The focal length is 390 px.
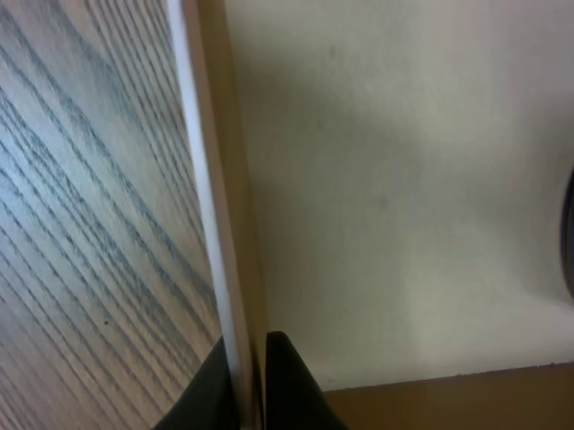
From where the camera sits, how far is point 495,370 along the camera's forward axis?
0.19m

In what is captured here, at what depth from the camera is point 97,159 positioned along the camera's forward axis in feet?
0.49

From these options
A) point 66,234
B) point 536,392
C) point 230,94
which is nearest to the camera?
point 230,94

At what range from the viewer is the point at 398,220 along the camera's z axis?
0.545 feet

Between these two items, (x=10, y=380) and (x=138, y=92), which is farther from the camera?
(x=10, y=380)

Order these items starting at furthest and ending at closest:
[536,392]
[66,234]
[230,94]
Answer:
1. [536,392]
2. [66,234]
3. [230,94]

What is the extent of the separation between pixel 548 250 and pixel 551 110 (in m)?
0.06

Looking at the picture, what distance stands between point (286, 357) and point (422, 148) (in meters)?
0.11

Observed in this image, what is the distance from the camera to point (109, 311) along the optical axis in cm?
16.9

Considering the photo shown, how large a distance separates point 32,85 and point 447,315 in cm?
19.9

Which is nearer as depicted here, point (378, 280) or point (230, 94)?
point (230, 94)

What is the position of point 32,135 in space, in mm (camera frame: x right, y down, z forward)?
(-101, -32, 144)

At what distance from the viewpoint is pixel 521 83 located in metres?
0.15

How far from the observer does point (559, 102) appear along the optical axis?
158 mm

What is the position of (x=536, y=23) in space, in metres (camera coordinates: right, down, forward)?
(0.089, -0.069, 0.148)

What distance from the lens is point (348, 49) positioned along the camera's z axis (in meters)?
0.14

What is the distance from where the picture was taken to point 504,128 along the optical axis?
0.521 ft

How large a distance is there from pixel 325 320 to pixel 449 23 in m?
0.13

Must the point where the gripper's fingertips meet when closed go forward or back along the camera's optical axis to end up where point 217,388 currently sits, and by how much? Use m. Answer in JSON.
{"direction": "back", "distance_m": 0.030}

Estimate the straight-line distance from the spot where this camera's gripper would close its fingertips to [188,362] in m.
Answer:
0.10

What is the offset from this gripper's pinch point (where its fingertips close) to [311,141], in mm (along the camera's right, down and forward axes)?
(19, -63, 59)

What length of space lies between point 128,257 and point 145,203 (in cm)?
2.6

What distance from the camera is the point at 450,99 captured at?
0.503ft

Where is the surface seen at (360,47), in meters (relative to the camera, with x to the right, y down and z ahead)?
(0.026, -0.061, 0.144)

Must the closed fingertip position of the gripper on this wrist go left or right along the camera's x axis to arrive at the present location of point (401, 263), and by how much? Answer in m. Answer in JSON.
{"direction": "right", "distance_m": 0.058}

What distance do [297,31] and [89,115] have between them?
0.09m

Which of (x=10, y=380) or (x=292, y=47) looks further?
(x=10, y=380)
